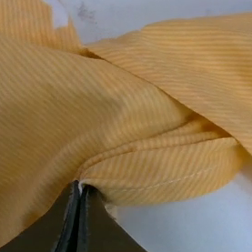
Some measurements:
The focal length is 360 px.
Q1. In this image, which is closer: the pillowcase at [15, 107] or point [177, 51]?
A1. pillowcase at [15, 107]

Q2. How far from point [120, 142] is the pillowcase at [15, 107]? In cm, please. A rough figure will do. Leave out the unit.
A2. 6

Q3. How far back from the lens is point [144, 9]? In cm, please. A rough figure will do. Leave out the unit.
A3. 31

Q4. Say the depth of point [120, 142]. In cm, please. A rough figure will do. Leave out the unit.
A4. 18

Q5. Estimate how far from the lens point [243, 192] is. In cm, please. A rough figure will do. Leave out the unit.
A5. 23

Q6. Could you work out the distance between point [132, 147] and point [144, 9]? In cm, please. A rough figure will do. Leave out the unit.
A6. 18

Q7. Point [223, 207] or point [132, 147], which one's closer?
A7. point [132, 147]

Q8. Report the point-to-point distance between point [243, 192] and point [177, 51]. In cm, please. A rough figure will do. Leave out the unit.
A8. 10

